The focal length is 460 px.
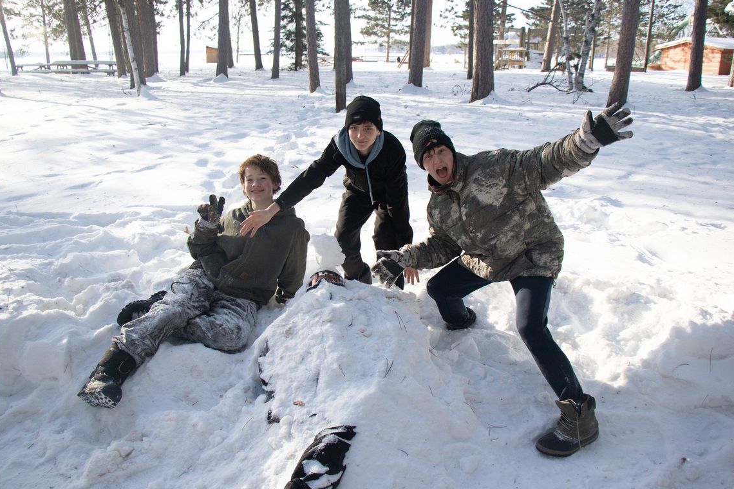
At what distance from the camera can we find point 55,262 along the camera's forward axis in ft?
12.3

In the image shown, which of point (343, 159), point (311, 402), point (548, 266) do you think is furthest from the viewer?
point (343, 159)

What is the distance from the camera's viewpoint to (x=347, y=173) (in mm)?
3618

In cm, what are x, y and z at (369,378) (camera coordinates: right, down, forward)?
(1, 64, 220)

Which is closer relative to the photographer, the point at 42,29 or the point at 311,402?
the point at 311,402

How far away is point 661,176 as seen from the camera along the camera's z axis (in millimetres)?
6290

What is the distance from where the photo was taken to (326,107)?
38.1ft

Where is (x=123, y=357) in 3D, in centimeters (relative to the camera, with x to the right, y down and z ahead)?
(-139, 65, 261)

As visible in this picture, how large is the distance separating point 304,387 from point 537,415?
1284mm

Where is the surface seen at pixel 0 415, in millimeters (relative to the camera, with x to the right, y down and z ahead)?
(-1997, 934, 2472)

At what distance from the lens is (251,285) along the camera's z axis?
10.6 ft

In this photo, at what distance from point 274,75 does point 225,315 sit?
20.0m

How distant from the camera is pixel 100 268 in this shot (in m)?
3.84

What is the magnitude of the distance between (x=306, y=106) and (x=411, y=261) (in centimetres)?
984

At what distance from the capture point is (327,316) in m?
2.53

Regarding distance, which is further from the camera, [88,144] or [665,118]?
[665,118]

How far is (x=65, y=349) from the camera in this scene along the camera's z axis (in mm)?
2741

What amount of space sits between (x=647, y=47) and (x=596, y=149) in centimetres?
3298

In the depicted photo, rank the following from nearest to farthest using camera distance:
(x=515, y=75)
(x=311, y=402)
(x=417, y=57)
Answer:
(x=311, y=402)
(x=417, y=57)
(x=515, y=75)

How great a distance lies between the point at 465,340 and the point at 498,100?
10.3 meters

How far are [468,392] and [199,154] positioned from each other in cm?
640

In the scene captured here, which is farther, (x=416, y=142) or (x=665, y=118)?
(x=665, y=118)

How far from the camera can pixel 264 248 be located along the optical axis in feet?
10.5
